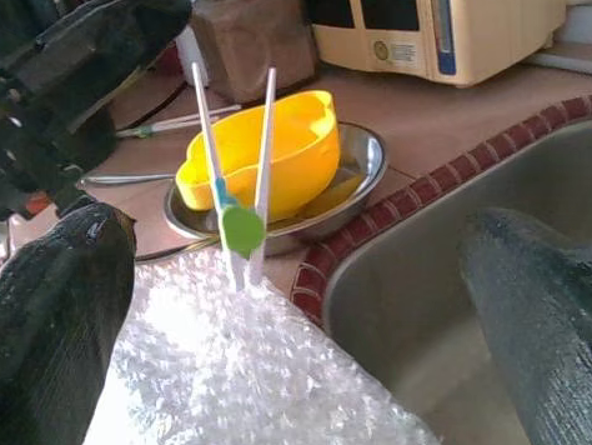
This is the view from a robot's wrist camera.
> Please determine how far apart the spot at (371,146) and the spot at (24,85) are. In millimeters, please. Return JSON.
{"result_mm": 238}
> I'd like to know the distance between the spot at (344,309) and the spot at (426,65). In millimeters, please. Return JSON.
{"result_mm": 242}
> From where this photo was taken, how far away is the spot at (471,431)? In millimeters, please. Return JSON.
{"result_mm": 375}
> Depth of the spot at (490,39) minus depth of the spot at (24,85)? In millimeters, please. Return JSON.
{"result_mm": 231}
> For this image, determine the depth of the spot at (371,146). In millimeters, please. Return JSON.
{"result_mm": 360}
